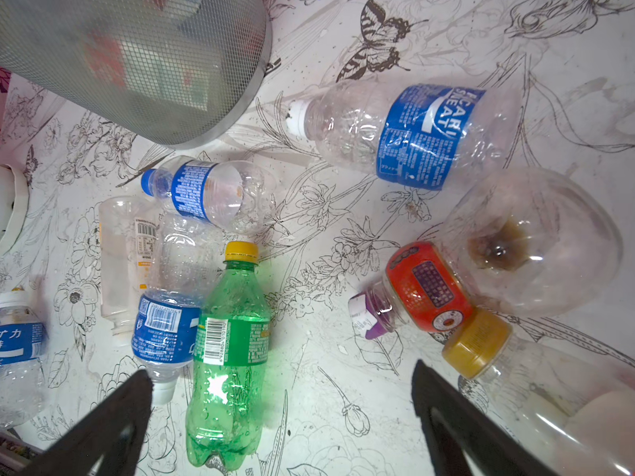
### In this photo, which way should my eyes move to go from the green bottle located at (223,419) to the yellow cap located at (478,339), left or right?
right

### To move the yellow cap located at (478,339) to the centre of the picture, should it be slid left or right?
left

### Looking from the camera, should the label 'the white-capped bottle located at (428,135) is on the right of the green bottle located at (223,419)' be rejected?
no

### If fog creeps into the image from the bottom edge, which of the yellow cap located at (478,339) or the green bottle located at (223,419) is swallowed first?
the green bottle

